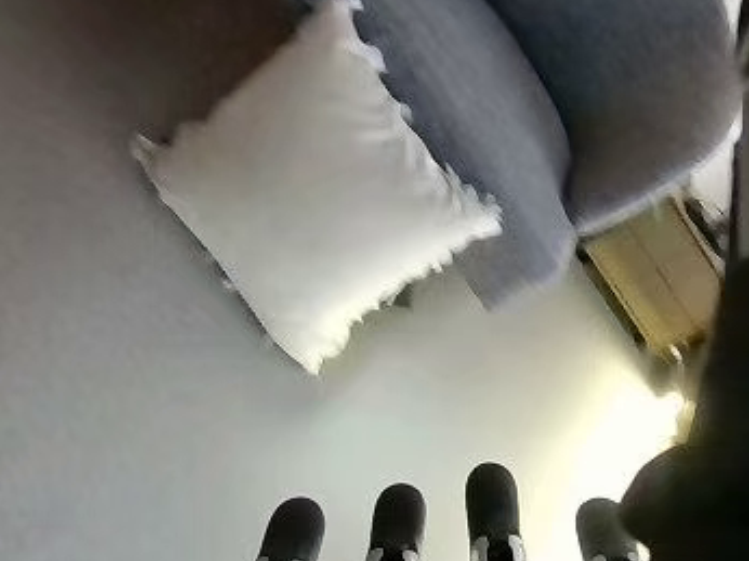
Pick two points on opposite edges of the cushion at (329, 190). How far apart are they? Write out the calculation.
True size ~ 33.7 cm
Edge pixels: (247, 83), (402, 286)
Size in the image = sqrt((402 - 247)**2 + (286 - 83)**2) = 255 px
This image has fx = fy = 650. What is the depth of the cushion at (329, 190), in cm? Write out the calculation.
Distance = focal length * true size / size in the image = 650 * 33.7 / 255 = 85.9 cm
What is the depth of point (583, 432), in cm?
166.2
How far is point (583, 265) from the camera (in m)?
2.150
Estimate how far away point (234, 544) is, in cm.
79.9
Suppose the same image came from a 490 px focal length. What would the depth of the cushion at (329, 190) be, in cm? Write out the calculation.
Distance = focal length * true size / size in the image = 490 * 33.7 / 255 = 64.8 cm
